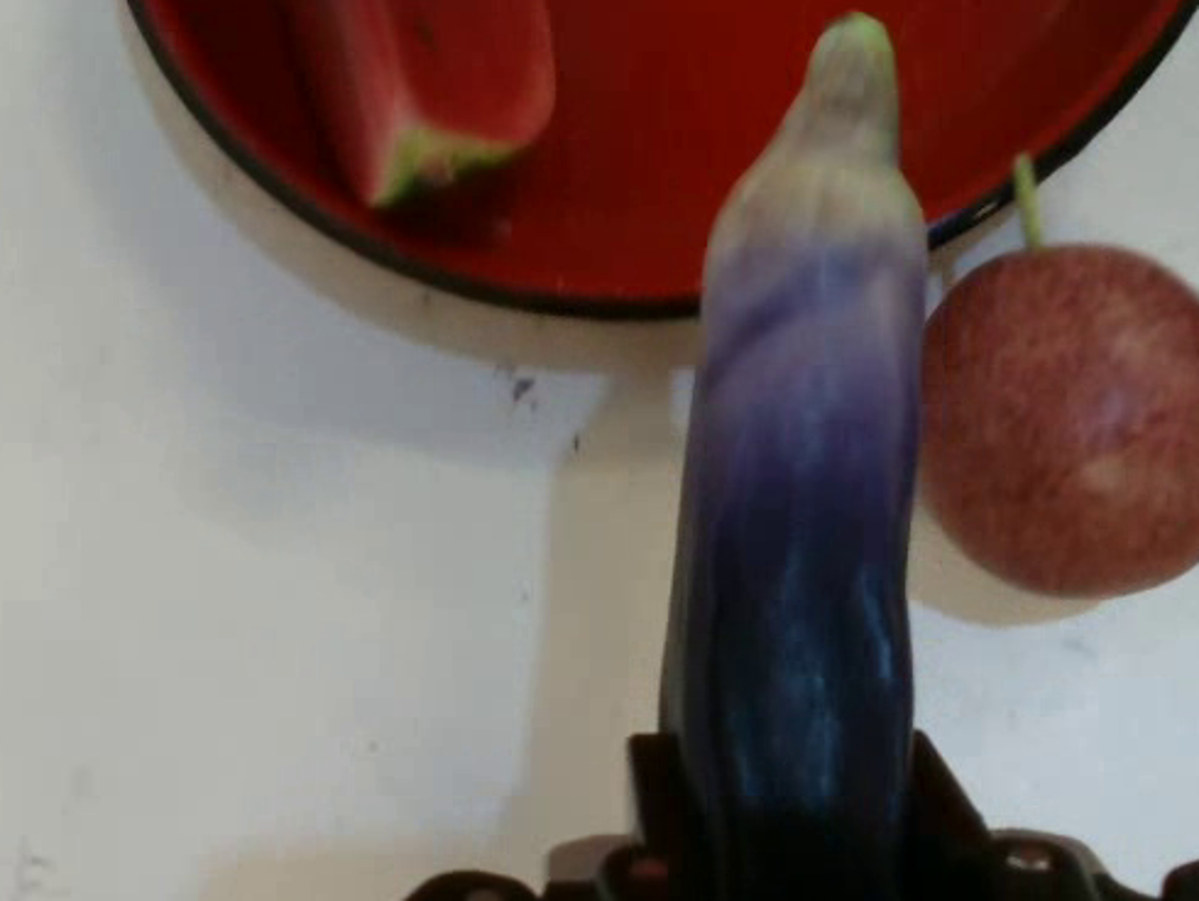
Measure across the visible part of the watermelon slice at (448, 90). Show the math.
Actual size ≈ 4.9 cm
Endpoints: (311, 90), (554, 90)
Size in the image = 554 - 311 = 243 px
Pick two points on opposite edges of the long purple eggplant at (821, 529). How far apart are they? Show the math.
Actual size ≈ 2.5 cm
Endpoints: (677, 528), (907, 530)
Size in the image = √((907 - 677)² + (530 - 528)²) = 230 px
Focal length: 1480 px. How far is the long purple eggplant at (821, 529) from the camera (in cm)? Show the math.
Depth = focal length × actual size / size in the image = 1480 × 2.5 / 230 = 16.1 cm
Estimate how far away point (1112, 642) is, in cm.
30.4
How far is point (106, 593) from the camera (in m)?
0.337
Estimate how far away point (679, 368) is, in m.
0.327
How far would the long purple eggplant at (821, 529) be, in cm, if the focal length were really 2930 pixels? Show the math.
Depth = focal length × actual size / size in the image = 2930 × 2.5 / 230 = 31.8 cm
